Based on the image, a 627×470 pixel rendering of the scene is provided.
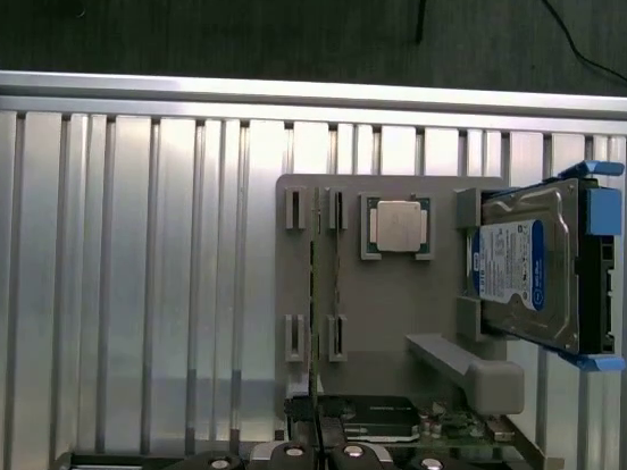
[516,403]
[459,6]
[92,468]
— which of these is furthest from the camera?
[459,6]

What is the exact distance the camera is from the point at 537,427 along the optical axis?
41.4 cm

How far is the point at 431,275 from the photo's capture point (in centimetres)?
40.1

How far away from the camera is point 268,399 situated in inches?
15.39

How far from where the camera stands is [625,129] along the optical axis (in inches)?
16.98

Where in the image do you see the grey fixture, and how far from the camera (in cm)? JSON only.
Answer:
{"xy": [385, 321], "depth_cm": 39.6}

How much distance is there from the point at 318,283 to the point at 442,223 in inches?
4.84

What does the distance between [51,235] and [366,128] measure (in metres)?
0.30

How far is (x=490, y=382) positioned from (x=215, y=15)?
1271mm

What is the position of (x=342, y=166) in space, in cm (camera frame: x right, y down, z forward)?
(2.6, -6.2, 40.7)

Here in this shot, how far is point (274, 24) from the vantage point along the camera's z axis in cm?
126.6

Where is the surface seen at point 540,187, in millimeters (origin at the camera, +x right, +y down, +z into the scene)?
(146, -30, 295)

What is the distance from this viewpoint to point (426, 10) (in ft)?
4.32

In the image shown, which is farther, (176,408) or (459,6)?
(459,6)

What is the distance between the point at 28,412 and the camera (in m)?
0.37

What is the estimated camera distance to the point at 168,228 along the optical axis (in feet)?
1.28

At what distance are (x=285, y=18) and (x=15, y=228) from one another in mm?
1093

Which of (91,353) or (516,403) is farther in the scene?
(91,353)

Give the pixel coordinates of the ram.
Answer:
(316, 283)
